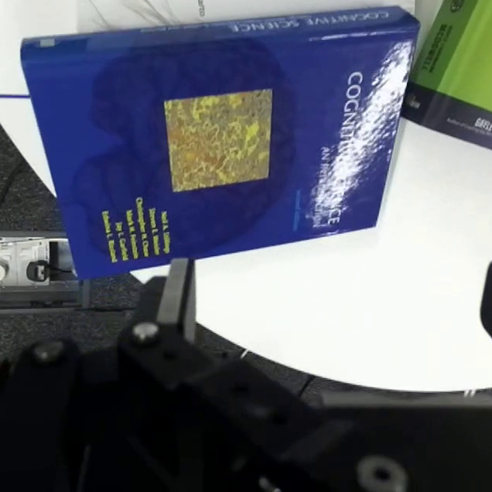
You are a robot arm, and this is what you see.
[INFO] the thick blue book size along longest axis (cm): 25.4
